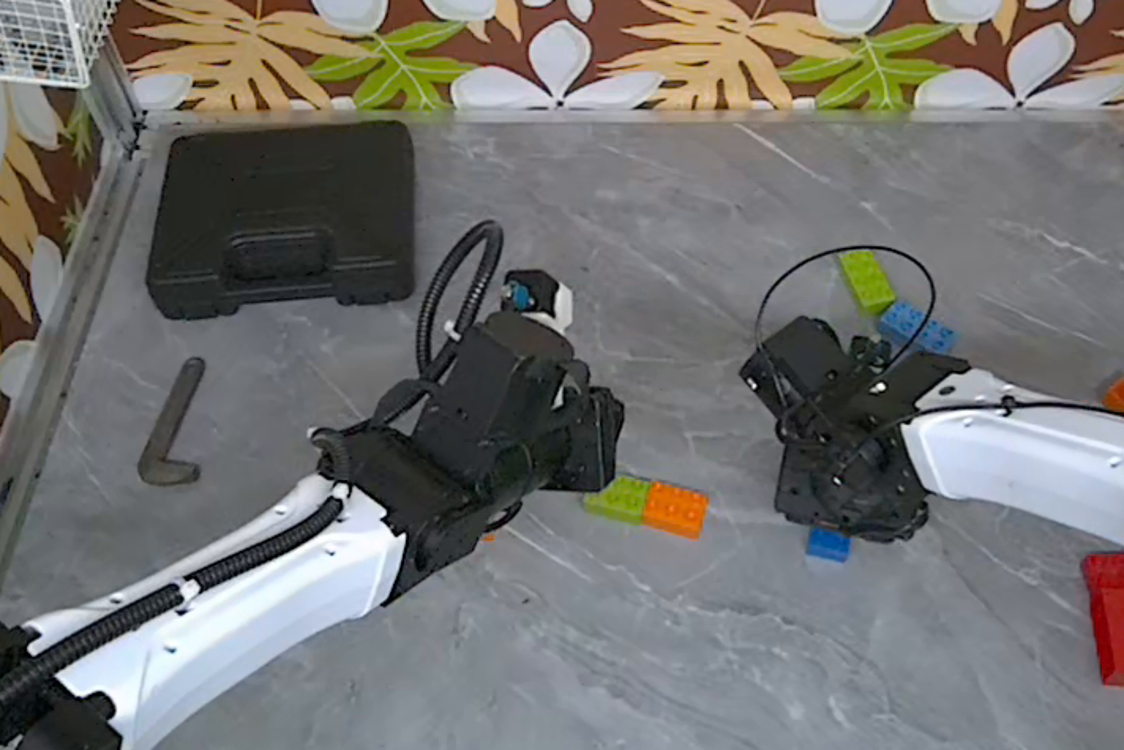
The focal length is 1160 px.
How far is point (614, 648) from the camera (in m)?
0.89
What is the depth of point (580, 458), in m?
0.77
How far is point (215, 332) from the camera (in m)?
1.06
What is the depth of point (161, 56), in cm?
122.9
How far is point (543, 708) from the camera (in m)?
0.86
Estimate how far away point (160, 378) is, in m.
1.03
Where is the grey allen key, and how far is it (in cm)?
(157, 461), 97.2 cm
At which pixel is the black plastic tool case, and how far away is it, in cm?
(321, 218), 107.1 cm
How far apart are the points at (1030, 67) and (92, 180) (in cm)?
100.2
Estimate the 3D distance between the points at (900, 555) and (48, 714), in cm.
66.1
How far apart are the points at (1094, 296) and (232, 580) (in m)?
0.86
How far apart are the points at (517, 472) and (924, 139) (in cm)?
69.6
